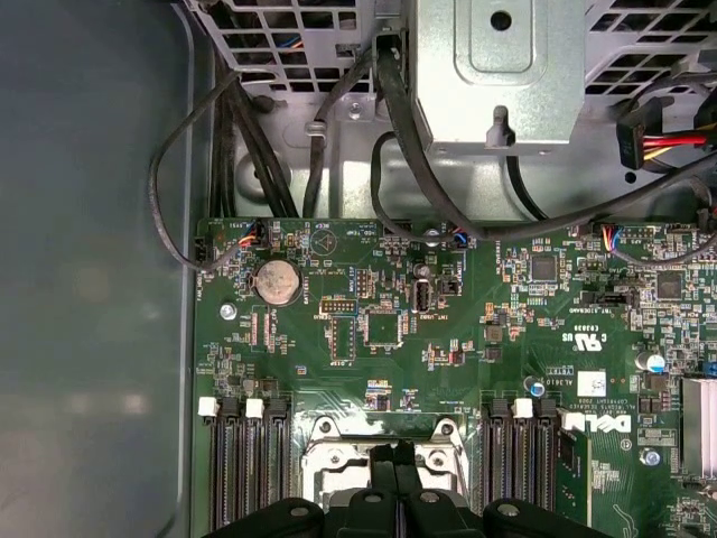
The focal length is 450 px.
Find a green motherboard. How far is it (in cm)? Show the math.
Pixel: (556, 350)
Opposite edges: (194, 377), (709, 379)
Size in the image = sqrt((709 - 194)^2 + (379 - 377)^2) = 515 px
Physical size ≈ 23.5 cm
Depth = focal length * physical size / size in the image = 450 * 23.5 / 515 = 20.5 cm
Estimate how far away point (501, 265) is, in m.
0.20
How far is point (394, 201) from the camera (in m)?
0.22
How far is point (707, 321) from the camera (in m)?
0.20
